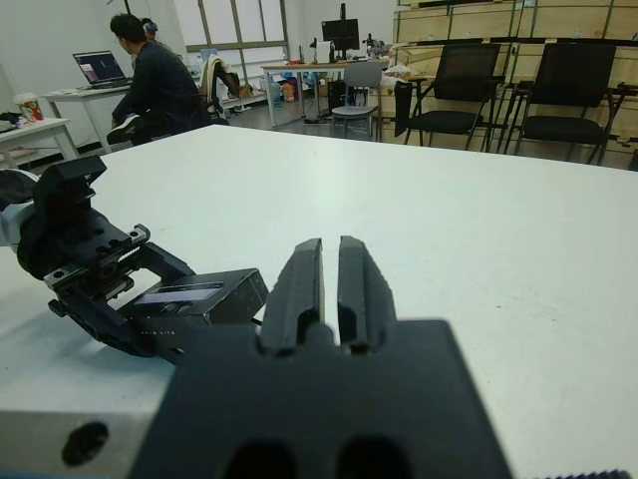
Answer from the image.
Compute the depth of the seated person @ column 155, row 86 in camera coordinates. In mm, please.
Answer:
2006
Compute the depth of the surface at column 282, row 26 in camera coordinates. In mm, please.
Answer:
4811
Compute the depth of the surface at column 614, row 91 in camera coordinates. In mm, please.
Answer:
1984
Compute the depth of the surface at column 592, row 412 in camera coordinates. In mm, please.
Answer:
173
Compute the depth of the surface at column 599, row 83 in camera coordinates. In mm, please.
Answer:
1973
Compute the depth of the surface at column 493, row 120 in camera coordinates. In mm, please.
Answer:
2446
